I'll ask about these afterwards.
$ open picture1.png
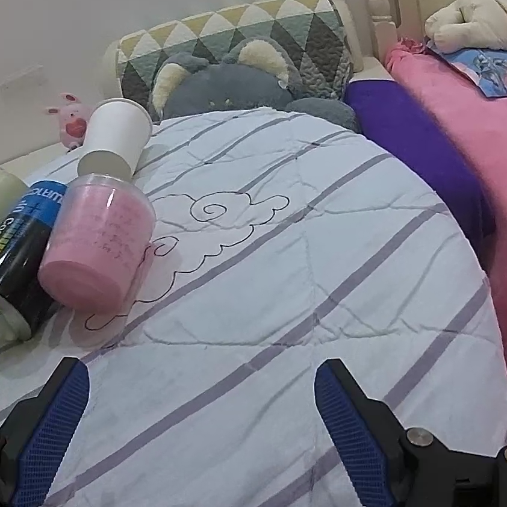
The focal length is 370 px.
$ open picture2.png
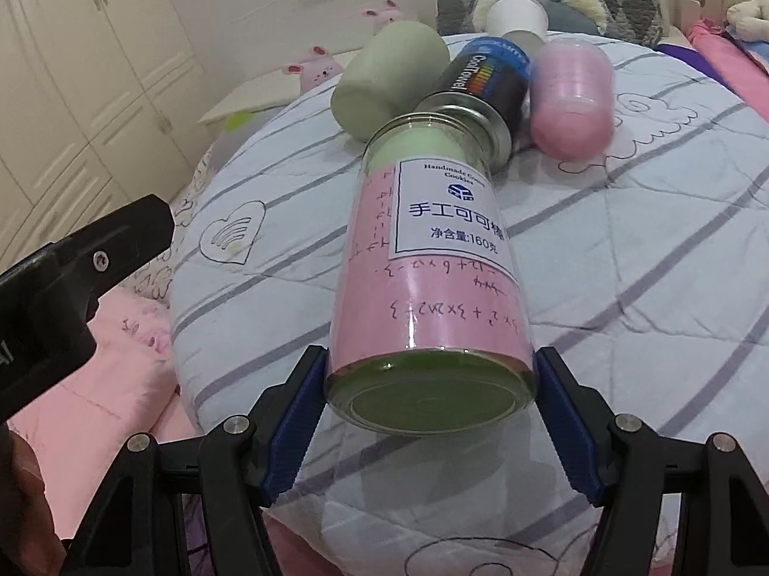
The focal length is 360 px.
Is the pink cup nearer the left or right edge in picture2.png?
right

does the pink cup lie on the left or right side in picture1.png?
left

